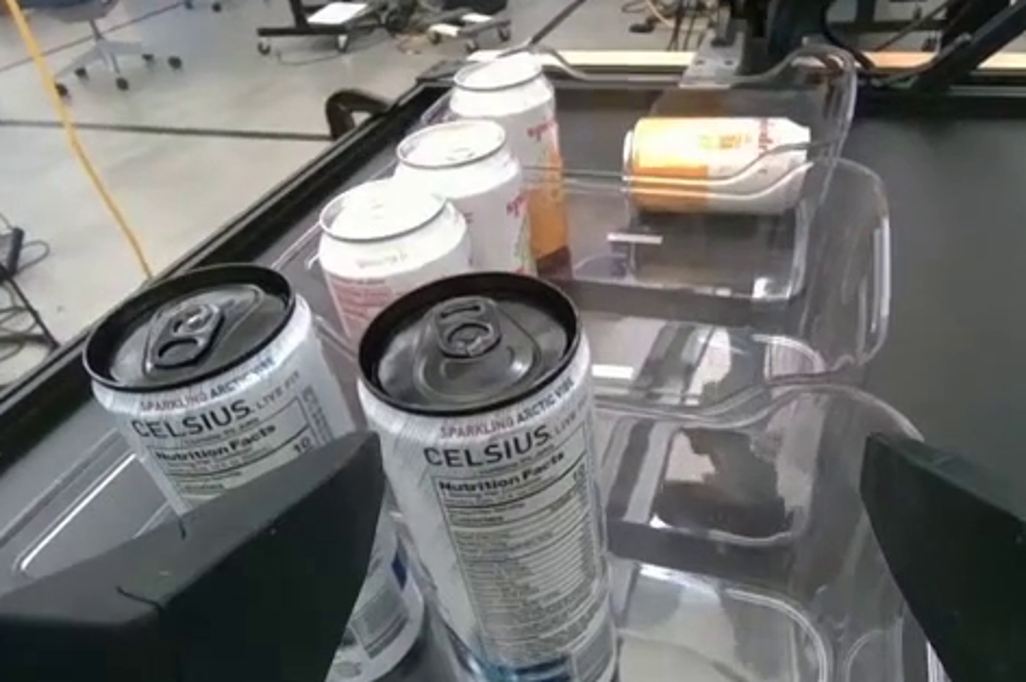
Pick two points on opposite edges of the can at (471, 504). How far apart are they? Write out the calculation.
Real size ≈ 5.1 cm
Edge pixels: (400, 511), (597, 493)
Size in pixels = √((597 - 400)² + (511 - 493)²) = 198 px
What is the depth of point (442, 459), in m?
0.157
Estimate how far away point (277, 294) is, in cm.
19.8
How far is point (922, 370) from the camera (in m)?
0.365
